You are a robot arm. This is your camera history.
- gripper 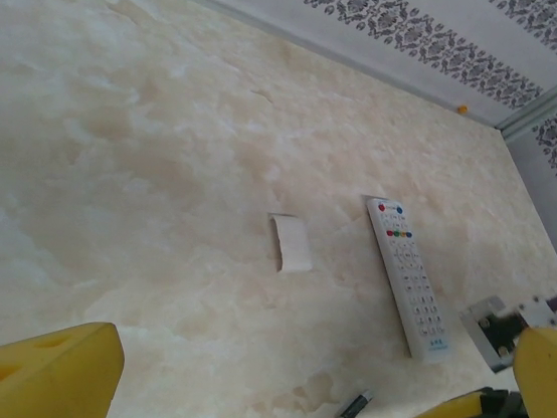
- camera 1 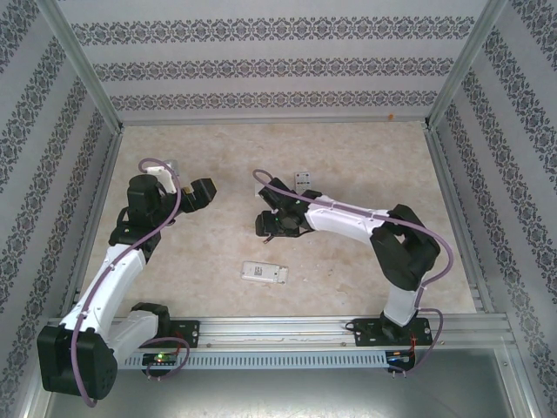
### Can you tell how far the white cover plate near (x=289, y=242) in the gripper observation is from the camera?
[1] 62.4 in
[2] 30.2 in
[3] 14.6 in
[3] 14.6 in

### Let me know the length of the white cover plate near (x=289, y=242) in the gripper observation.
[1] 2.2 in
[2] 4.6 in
[1] 2.2 in

